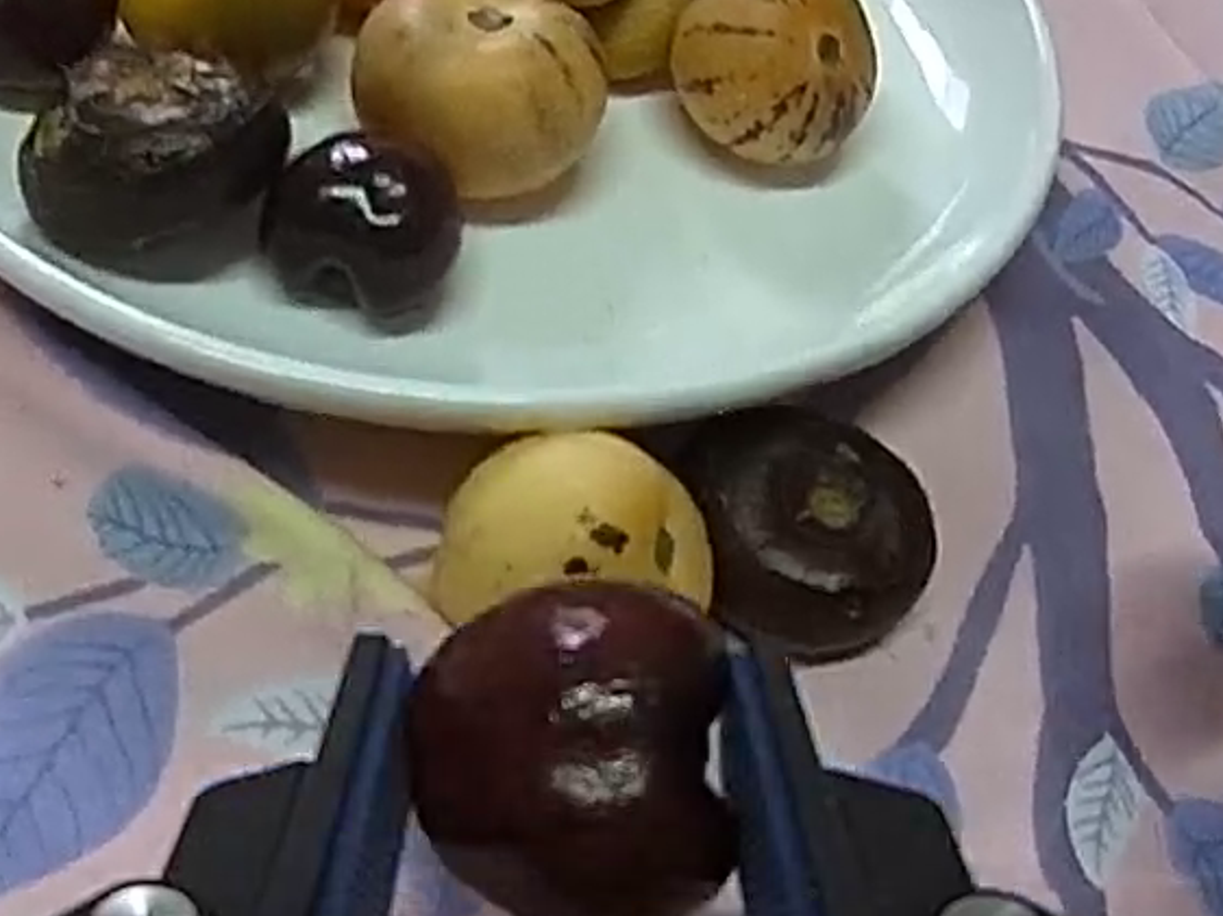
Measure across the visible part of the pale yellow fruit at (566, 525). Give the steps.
Physical span ≈ 3.8 cm
Opposite edges: (440, 530), (703, 521)
Span in the image = √((703 − 440)² + (530 − 521)²) = 263 px
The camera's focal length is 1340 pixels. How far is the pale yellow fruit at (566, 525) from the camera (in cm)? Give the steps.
Depth = focal length × physical span / span in the image = 1340 × 3.8 / 263 = 19.4 cm
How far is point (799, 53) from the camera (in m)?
0.249
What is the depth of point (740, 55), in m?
0.248
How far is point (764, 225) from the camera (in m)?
0.262
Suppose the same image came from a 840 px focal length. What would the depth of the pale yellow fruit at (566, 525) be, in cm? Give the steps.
Depth = focal length × physical span / span in the image = 840 × 3.8 / 263 = 12.1 cm
